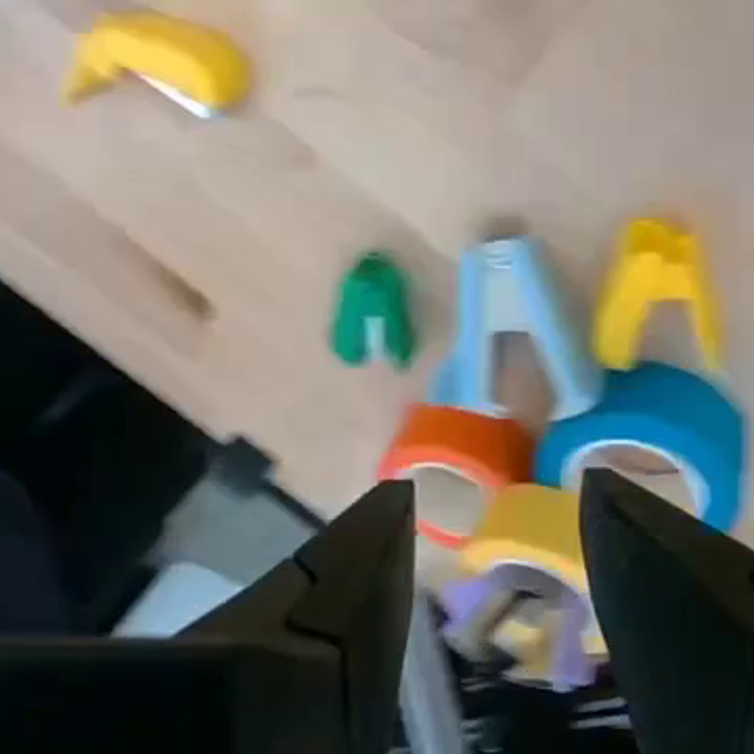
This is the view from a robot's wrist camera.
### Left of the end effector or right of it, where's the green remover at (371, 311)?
Left

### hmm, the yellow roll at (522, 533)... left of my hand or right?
Right

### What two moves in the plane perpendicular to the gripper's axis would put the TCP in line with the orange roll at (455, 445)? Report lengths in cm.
Left: 0.2 centimetres, then down: 4.8 centimetres

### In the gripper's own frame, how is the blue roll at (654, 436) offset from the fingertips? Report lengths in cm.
Right: 5.3 centimetres, then down: 2.6 centimetres, then forward: 7.9 centimetres

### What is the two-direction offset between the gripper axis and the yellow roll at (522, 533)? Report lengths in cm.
Right: 1.9 centimetres, then down: 6.3 centimetres

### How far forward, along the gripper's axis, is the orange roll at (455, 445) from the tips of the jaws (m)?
0.118 metres

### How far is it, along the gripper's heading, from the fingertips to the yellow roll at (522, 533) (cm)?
8.8 centimetres

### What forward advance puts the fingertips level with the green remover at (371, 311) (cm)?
11.7 centimetres

